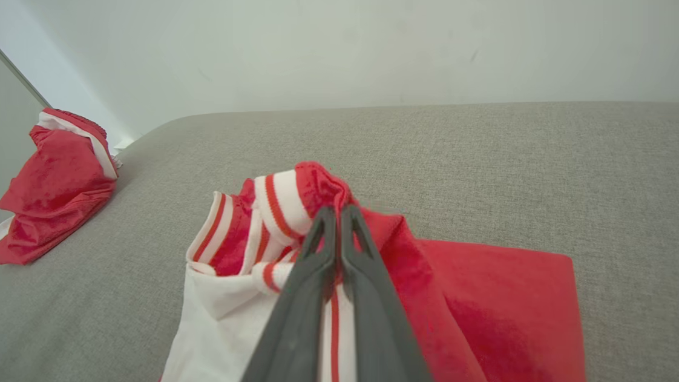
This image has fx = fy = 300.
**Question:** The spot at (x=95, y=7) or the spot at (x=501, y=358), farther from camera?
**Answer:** spot at (x=95, y=7)

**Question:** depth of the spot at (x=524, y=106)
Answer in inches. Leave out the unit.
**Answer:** 12

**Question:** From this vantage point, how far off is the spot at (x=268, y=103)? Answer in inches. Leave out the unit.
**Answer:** 26

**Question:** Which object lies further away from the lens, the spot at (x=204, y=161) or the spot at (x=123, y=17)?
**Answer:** spot at (x=123, y=17)

